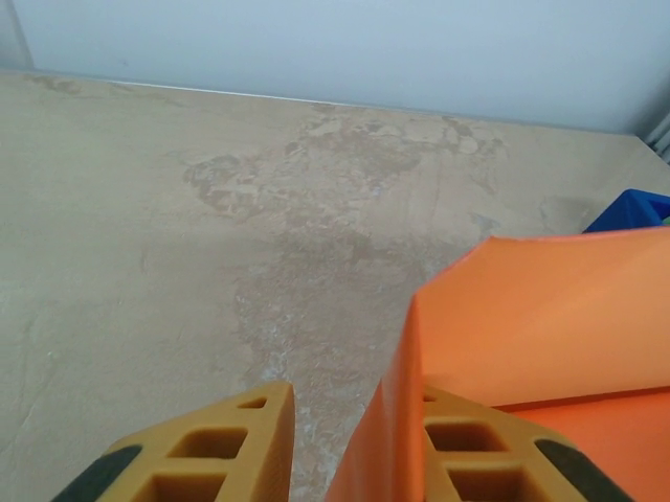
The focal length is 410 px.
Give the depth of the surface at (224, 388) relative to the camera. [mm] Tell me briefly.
The range from the camera to the surface at (224, 388) is 244 mm.
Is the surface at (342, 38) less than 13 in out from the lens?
no
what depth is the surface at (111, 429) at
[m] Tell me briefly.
The depth of the surface at (111, 429) is 0.217 m.
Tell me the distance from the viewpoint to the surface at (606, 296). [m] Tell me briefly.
The distance between the lens and the surface at (606, 296) is 0.084 m.
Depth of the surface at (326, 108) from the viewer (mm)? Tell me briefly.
The surface at (326, 108) lies at roughly 484 mm from the camera.
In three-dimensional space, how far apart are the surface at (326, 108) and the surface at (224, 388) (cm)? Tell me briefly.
Measured in 3D, the distance from the surface at (326, 108) to the surface at (224, 388) is 35.1 cm.
